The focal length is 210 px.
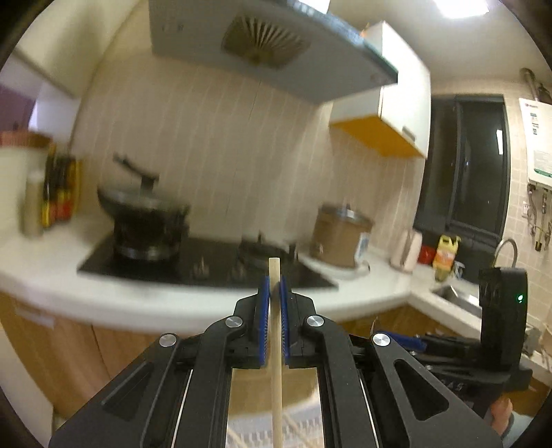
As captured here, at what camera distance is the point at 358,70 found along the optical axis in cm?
56.4

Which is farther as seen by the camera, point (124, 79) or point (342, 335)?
point (124, 79)

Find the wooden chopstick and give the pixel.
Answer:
[276,331]

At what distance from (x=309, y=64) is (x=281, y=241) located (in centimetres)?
83.7

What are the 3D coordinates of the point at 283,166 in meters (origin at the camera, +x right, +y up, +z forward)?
(0.041, 0.295, 0.980)

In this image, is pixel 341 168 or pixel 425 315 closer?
pixel 425 315

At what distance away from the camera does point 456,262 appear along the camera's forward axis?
0.995 m

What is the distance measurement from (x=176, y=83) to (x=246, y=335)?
97.3 cm

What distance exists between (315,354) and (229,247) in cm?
72.2

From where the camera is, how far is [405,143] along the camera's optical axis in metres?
0.907

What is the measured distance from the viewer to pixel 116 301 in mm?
284

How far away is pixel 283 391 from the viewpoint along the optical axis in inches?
9.91

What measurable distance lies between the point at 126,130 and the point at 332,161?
1.022 m

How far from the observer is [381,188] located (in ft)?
4.177

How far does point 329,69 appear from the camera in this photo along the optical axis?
63.1 centimetres

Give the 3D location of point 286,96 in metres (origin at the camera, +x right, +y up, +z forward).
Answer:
(0.055, 0.642, 0.888)

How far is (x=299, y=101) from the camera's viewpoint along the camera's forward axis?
92.3cm
